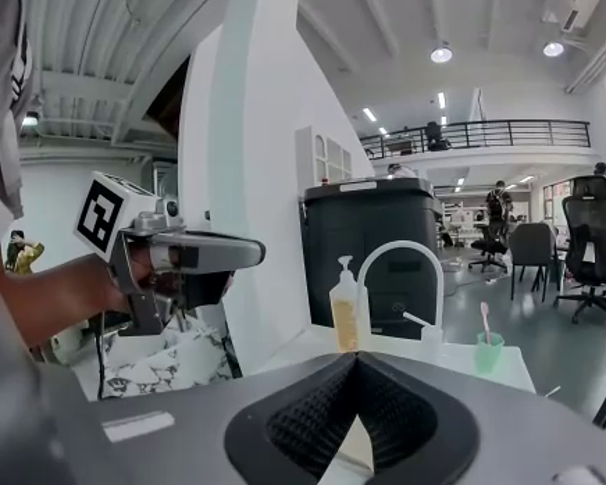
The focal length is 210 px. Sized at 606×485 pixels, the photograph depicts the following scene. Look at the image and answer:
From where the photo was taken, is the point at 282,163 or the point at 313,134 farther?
the point at 313,134

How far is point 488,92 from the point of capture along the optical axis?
333.8cm

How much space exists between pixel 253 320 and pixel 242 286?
113 millimetres

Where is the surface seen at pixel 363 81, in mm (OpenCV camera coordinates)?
(1402, -4414, 4736)

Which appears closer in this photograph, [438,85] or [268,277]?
[268,277]

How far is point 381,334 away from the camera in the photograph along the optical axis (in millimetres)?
764

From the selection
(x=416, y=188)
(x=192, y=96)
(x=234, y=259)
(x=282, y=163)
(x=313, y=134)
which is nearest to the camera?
(x=234, y=259)

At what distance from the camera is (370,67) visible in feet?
14.451

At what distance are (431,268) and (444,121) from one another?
616.7 cm

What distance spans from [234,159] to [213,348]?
2.382 feet

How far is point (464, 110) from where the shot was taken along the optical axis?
13.083 feet

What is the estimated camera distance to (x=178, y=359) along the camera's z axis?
27.76 inches

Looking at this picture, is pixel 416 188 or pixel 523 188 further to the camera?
pixel 523 188

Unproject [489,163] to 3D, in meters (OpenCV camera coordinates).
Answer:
(4.510, -2.075, 3.707)

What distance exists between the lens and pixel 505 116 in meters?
3.240

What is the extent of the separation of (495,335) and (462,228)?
15.408ft

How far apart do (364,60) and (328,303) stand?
620.9cm

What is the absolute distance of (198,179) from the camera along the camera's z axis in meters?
1.457

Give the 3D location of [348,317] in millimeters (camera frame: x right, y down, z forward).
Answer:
(121, 212, 559)

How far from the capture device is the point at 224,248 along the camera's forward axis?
0.652 ft

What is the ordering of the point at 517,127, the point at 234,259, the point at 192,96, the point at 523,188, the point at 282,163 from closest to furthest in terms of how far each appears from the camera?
the point at 234,259, the point at 282,163, the point at 192,96, the point at 517,127, the point at 523,188

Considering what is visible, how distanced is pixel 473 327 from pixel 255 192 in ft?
6.120

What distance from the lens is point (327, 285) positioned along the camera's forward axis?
845mm
